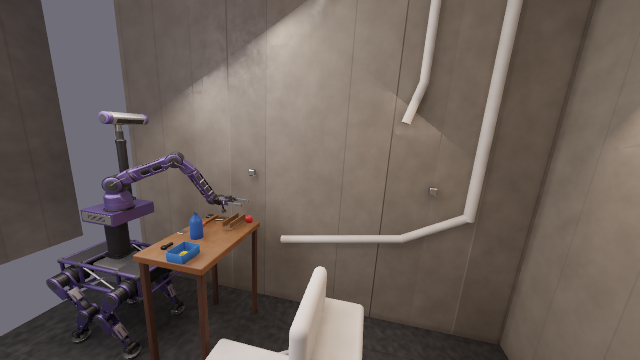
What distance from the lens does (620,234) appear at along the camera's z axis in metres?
0.956

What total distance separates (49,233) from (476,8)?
4.287 metres

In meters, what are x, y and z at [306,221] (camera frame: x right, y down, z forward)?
(-0.104, 0.321, 1.771)

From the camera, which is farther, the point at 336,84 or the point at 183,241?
the point at 336,84

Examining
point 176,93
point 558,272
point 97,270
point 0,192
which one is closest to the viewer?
point 558,272

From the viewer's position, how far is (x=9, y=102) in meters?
2.121

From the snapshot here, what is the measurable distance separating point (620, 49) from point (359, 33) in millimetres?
1223

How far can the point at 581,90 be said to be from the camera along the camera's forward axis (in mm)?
1207

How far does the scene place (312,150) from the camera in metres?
1.647

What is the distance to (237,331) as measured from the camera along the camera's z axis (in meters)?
1.625

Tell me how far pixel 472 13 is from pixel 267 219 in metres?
1.877

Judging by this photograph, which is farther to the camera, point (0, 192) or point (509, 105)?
point (0, 192)

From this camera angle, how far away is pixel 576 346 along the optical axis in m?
1.091

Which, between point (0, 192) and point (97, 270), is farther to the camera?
point (0, 192)

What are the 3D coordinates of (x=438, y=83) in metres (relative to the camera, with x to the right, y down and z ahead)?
(0.722, -0.588, 1.397)

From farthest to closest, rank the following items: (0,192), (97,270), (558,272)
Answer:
(0,192) > (97,270) > (558,272)

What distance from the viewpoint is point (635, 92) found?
0.956 m

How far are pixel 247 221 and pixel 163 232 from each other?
3.533ft

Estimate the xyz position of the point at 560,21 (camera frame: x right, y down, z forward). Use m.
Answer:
(1.281, -0.844, 1.220)

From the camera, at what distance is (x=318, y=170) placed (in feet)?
5.472

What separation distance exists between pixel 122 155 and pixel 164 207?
0.671m

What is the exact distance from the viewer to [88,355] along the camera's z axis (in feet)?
4.599

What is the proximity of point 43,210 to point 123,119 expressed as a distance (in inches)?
82.75
